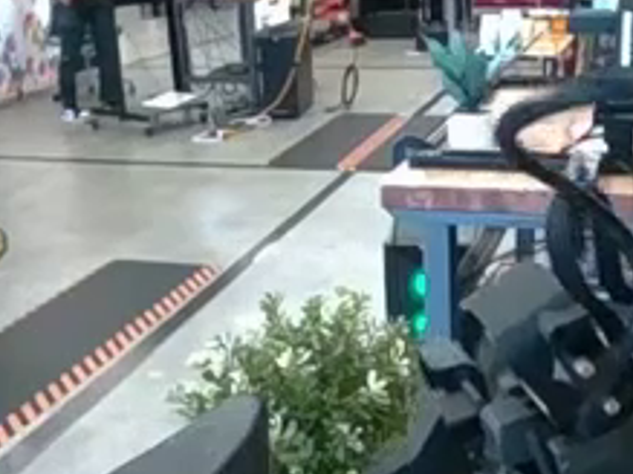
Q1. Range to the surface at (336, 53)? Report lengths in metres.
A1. 6.285 m

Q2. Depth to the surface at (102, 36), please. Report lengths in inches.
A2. 228.5 in

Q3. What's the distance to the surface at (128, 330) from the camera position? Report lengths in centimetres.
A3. 322.9 cm

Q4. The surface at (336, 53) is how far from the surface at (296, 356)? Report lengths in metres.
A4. 5.895 m

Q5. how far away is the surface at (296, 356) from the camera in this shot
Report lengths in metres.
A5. 0.532 m

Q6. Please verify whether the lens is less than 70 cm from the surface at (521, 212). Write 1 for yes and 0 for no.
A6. 0

